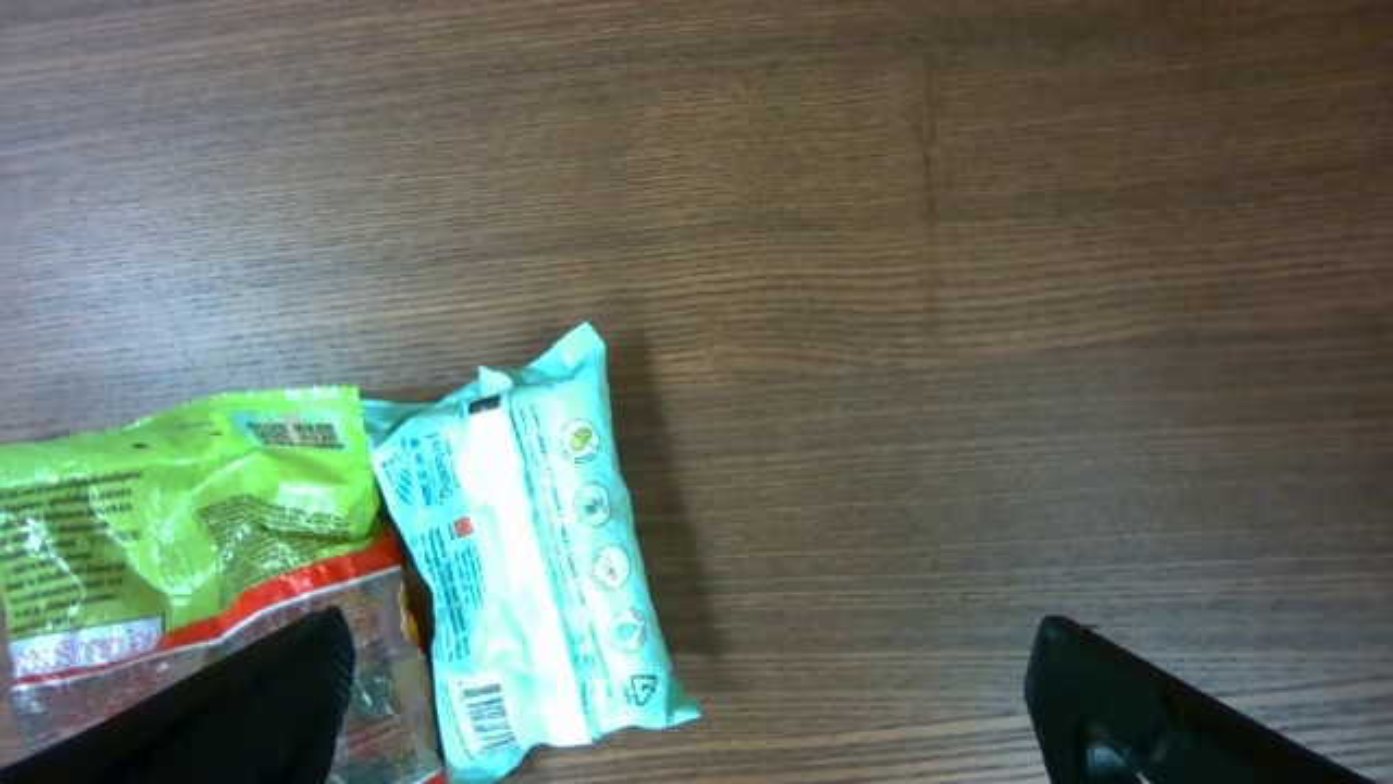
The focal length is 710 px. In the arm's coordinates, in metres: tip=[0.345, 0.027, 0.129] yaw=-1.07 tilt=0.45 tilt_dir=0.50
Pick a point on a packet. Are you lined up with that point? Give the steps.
Packet: at (190, 525)
Spot straight below the gripper: (691, 506)
Gap right in the picture ~ -0.161 m
Gap up in the picture ~ -0.007 m
Picture right, in the arm's axes = (cos(yaw), sin(yaw)) = (cos(-1.07), sin(-1.07)) = (0.480, -0.877)
Picture up, in the arm's axes = (-sin(yaw), cos(yaw)) = (0.877, 0.480)
Move = gap right * picture right + gap up * picture up = -0.161 * (0.480, -0.877) + (-0.007) * (0.877, 0.480) = (-0.083, 0.138) m
New position = tip + move = (0.345, 0.027) + (-0.083, 0.138) = (0.262, 0.165) m
Distance to move = sqrt((-0.083)**2 + 0.138**2) = 0.161 m
Lined up (within 0.02 m)? 0.161 >= 0.02, so no
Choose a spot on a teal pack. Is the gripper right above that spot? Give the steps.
Teal pack: at (495, 460)
Spot straight below the gripper: (691, 506)
Gap right in the picture ~ -0.057 m
Gap up in the picture ~ 0.016 m
Picture right, in the arm's axes = (cos(yaw), sin(yaw)) = (cos(-1.07), sin(-1.07)) = (0.480, -0.877)
Picture up, in the arm's axes = (-sin(yaw), cos(yaw)) = (0.877, 0.480)
Move = gap right * picture right + gap up * picture up = -0.057 * (0.480, -0.877) + 0.016 * (0.877, 0.480) = (-0.013, 0.058) m
New position = tip + move = (0.345, 0.027) + (-0.013, 0.058) = (0.332, 0.085) m
Distance to move = sqrt((-0.013)**2 + 0.058**2) = 0.059 m
Lined up (within 0.02 m)? 0.059 >= 0.02, so no
